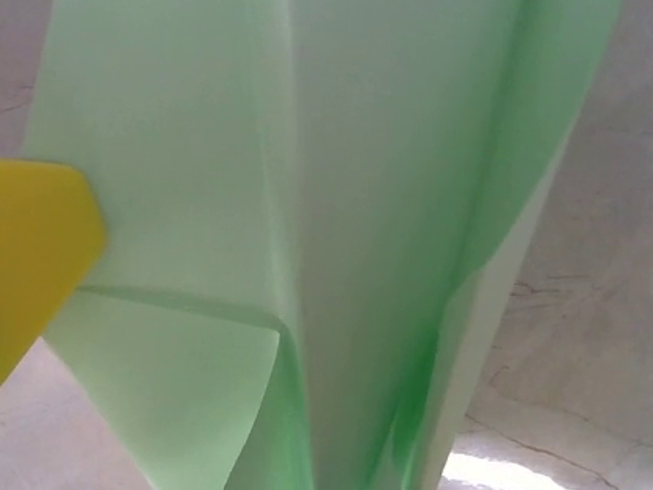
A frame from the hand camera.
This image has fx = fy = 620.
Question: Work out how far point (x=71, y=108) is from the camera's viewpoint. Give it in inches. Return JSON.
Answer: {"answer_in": 3.8}

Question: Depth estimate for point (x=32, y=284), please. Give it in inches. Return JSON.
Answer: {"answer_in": 3.4}

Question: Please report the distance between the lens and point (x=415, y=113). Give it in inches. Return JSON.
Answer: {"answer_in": 4.1}

